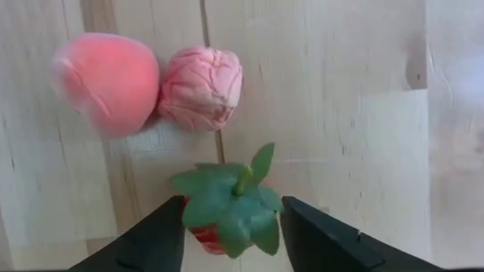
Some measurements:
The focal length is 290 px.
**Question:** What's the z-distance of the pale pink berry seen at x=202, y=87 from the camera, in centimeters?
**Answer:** about 8.8 cm

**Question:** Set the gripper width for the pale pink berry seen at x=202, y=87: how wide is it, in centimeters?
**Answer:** about 2.5 cm

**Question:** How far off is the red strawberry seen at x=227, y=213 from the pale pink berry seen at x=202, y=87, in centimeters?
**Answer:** about 4.2 cm

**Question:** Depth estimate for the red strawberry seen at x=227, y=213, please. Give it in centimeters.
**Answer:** about 9.9 cm

